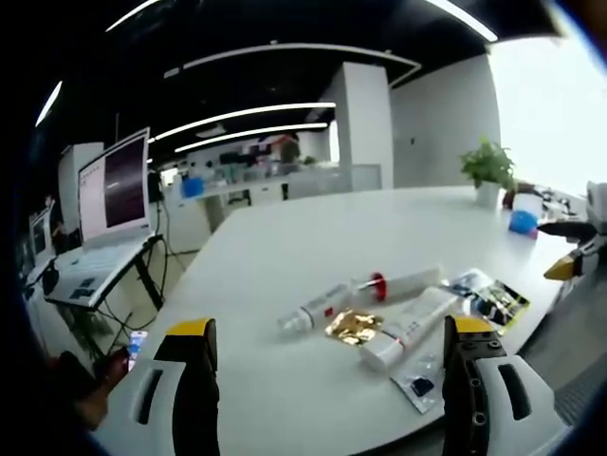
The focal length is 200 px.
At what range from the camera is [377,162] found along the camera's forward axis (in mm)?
2737

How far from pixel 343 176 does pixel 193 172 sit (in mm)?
4911

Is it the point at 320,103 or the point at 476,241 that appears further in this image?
the point at 320,103

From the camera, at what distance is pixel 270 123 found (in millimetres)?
4630

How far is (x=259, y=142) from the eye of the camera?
472.7cm

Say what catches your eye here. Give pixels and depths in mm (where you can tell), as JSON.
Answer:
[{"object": "potted plant", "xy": [488, 171], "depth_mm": 710}, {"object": "crumpled gold wrapper", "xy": [353, 326], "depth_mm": 261}, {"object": "red collar", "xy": [379, 286], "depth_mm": 298}, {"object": "white table", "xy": [313, 237], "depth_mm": 584}, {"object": "small clear sachet", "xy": [417, 380]}, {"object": "dark printed pouch", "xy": [493, 299]}]

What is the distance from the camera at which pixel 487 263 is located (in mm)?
344

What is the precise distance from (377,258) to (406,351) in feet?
0.831

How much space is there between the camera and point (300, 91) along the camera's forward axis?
3.400 metres

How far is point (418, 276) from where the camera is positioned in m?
0.306

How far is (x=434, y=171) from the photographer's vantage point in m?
2.564

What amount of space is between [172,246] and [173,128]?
130.82 inches

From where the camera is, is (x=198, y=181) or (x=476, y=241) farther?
(x=198, y=181)

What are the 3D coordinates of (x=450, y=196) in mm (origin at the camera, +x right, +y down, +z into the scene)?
(769, -229, 1023)

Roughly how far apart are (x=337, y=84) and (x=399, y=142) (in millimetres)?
1479

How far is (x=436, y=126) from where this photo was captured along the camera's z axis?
7.442 ft

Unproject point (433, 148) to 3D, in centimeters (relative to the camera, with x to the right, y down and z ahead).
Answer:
(162.4, -125.5, 244.5)

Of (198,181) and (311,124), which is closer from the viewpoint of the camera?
(198,181)
